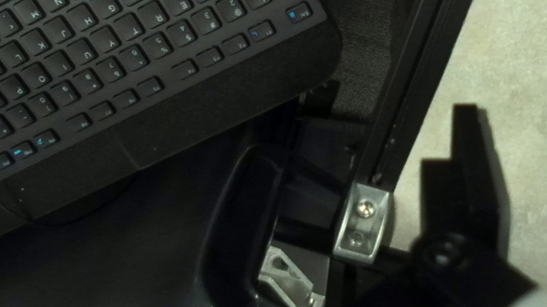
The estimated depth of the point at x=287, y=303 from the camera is 312 millimeters.
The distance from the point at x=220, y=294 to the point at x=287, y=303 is 42 millimeters.
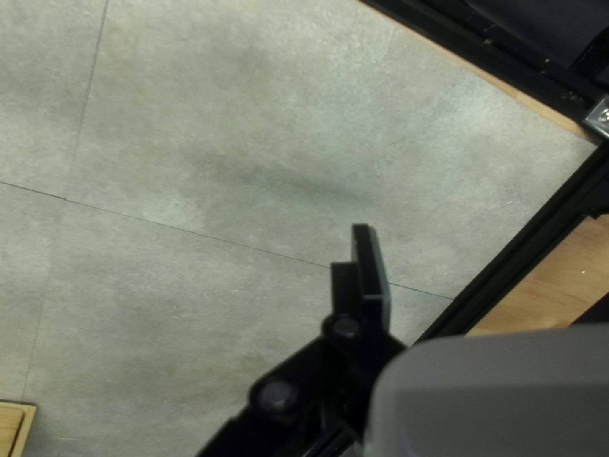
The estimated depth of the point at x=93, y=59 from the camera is 227 millimeters.
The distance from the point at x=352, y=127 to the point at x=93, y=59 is 136 millimeters.
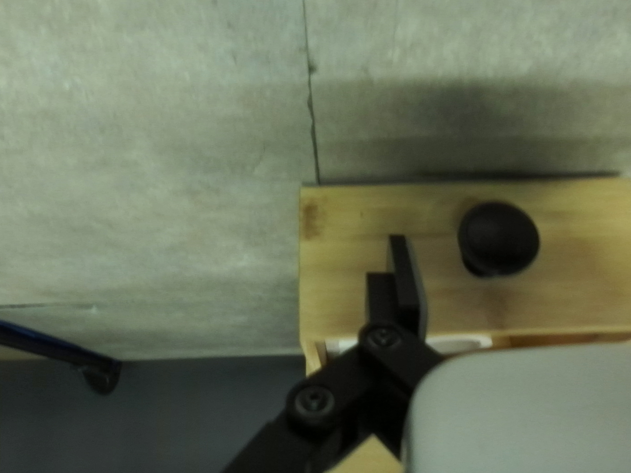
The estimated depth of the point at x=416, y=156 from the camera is 202 millimeters.
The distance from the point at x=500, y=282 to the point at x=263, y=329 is 366 millimeters.
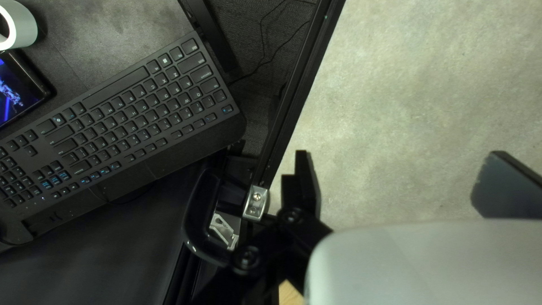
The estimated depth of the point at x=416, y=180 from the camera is 320 millimeters.
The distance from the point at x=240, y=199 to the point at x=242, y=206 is 127 millimeters.
